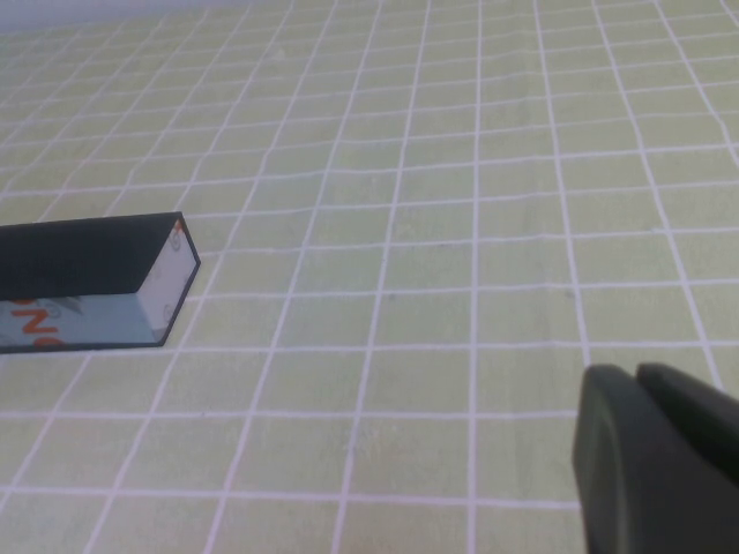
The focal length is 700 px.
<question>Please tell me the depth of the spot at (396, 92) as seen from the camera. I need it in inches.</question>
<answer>21.4</answer>
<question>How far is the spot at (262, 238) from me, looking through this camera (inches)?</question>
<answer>16.7</answer>
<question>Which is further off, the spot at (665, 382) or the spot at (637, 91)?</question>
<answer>spot at (637, 91)</answer>
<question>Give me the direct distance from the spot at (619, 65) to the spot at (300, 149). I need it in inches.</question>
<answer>9.4</answer>
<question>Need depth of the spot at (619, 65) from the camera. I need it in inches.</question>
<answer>20.2</answer>
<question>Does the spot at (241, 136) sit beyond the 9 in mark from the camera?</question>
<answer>Yes.</answer>
